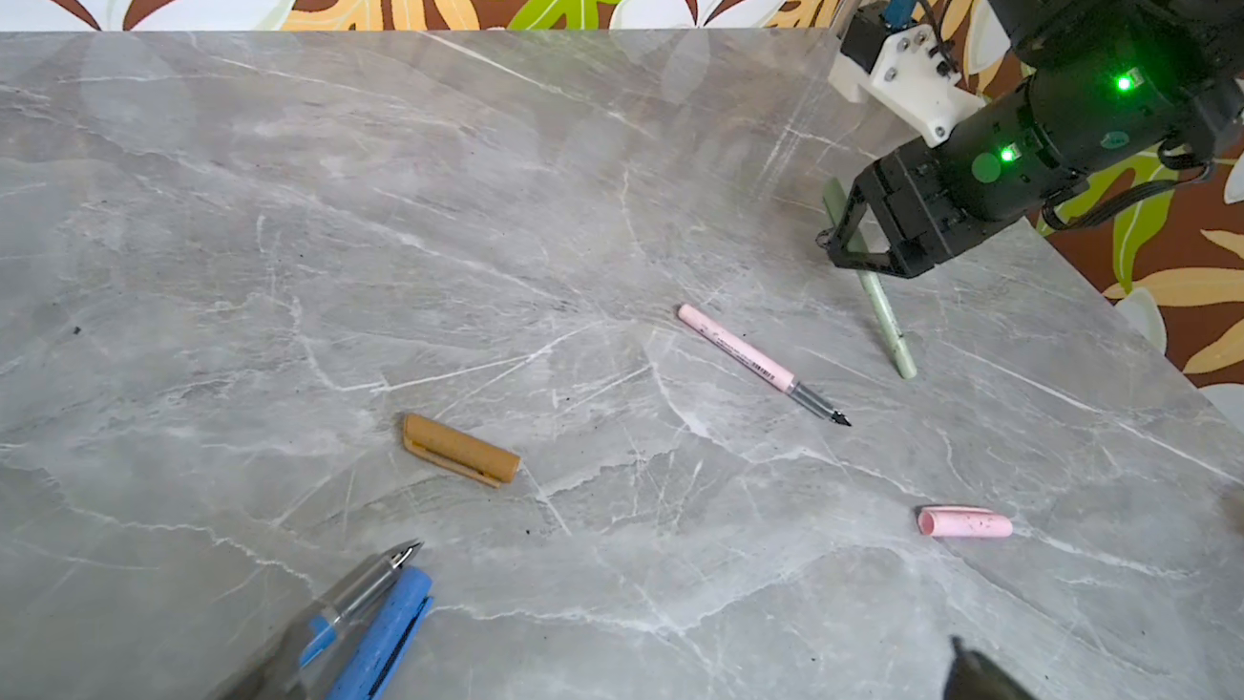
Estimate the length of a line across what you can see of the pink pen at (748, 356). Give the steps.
Physical size ≈ 12.4 cm
Edge pixels: (678, 309), (850, 425)
Size in pixels = √((850 − 678)² + (425 − 309)²) = 207 px
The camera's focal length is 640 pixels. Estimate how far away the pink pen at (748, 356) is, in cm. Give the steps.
Depth = focal length × physical size ÷ size in pixels = 640 × 12.4 ÷ 207 = 38.3 cm
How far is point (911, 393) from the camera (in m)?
0.435
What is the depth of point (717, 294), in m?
0.436
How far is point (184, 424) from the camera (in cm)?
28.3
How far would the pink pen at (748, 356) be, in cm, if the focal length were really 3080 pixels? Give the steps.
Depth = focal length × physical size ÷ size in pixels = 3080 × 12.4 ÷ 207 = 184.5 cm
